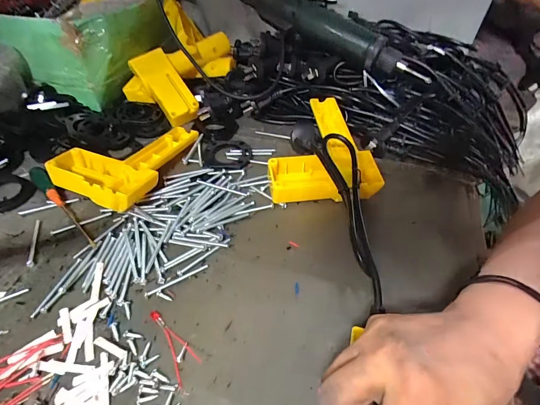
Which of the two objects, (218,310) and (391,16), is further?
(391,16)

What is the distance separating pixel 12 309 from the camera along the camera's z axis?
0.264m

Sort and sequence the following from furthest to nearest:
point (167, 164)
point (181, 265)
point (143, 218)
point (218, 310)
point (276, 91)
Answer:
1. point (276, 91)
2. point (167, 164)
3. point (143, 218)
4. point (181, 265)
5. point (218, 310)

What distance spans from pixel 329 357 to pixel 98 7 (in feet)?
1.572

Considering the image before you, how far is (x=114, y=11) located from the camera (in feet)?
1.387

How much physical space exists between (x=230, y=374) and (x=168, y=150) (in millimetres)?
261

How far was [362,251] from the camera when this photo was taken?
28.2cm

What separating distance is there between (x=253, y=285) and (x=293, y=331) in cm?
5.2

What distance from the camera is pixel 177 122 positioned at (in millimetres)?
425

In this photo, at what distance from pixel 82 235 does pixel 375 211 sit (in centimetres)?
29.5

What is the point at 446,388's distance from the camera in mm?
158

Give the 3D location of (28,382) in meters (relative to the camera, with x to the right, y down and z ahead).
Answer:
(-0.169, 0.126, 0.226)

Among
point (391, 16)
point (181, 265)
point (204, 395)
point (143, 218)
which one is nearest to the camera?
point (204, 395)

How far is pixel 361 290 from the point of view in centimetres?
27.2

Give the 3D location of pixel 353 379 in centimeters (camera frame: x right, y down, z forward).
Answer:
(4.5, 9.4, 17.2)

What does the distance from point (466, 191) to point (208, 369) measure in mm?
320

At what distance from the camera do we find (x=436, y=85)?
0.429 m

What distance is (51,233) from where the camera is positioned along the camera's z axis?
31.5 cm

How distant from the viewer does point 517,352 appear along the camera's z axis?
0.179 m

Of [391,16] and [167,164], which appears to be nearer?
[167,164]

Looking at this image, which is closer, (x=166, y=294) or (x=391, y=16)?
(x=166, y=294)

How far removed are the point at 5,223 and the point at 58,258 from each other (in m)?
0.084

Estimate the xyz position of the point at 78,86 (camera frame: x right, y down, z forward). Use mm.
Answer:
(-262, -159, 442)
